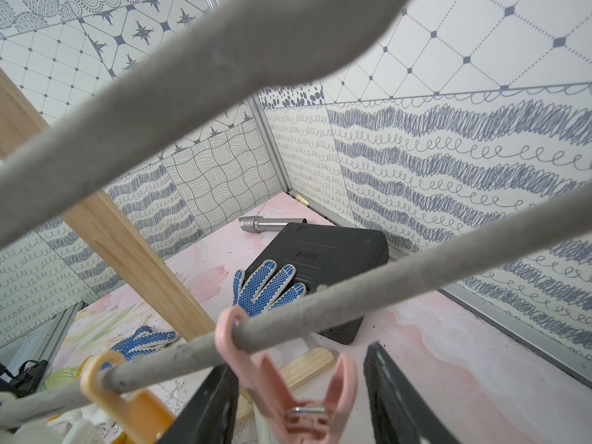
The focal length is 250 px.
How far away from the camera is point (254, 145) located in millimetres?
852

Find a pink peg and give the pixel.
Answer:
[272,392]

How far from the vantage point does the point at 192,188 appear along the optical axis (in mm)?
807

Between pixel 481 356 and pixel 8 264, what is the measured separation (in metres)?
1.050

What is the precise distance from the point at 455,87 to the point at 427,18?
0.071 meters

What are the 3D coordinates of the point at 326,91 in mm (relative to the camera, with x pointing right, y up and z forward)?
(57, 229, 459)

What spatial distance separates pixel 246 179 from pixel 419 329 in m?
0.692

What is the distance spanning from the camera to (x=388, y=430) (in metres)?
0.079

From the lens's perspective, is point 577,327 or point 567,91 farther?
point 577,327

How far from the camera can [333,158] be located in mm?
552

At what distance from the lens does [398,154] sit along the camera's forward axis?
1.219ft

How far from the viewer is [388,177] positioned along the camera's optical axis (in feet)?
1.373

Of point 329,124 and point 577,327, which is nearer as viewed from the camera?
point 577,327

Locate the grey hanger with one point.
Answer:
[332,304]

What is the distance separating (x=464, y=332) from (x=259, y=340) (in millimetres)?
352

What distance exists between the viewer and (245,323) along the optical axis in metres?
0.083

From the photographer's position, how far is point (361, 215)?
0.564 metres

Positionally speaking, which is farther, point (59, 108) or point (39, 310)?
point (39, 310)

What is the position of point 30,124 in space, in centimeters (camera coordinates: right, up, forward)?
(-15.1, 5.2, 14.3)
